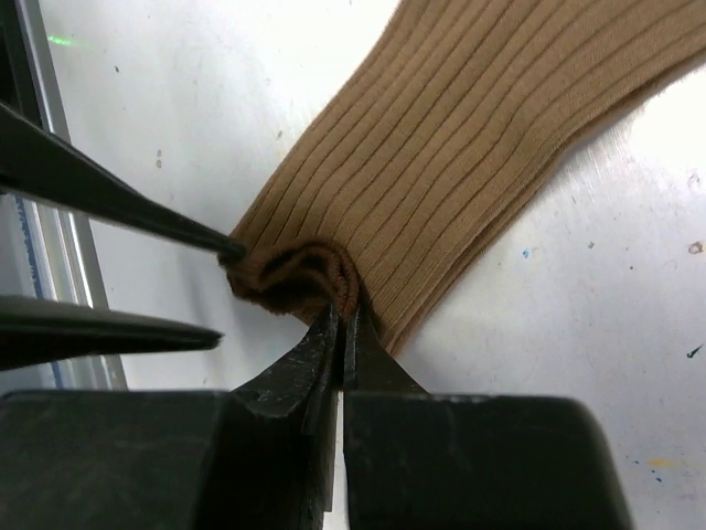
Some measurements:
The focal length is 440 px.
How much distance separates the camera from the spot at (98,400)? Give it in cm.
3.4 cm
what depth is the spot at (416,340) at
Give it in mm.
149 mm
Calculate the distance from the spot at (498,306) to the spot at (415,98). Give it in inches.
2.8 in
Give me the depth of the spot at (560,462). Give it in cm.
3.0 cm
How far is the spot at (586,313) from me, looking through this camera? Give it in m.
0.119 m
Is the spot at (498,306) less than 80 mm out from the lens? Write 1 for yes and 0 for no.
0
